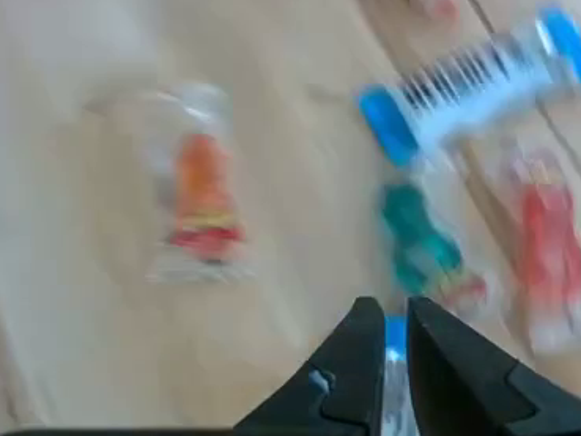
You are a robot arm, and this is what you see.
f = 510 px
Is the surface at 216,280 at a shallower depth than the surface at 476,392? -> nope
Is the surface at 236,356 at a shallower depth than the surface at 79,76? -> yep
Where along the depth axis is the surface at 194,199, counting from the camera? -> The distance from the camera to the surface at 194,199 is 19.9 cm.
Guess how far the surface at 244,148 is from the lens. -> Along the camera's viewing axis, the surface at 244,148 is 20.7 cm out.
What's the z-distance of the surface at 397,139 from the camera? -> The range from the camera to the surface at 397,139 is 19.6 cm.
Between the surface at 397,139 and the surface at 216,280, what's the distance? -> The surface at 397,139 and the surface at 216,280 are 8.7 cm apart.
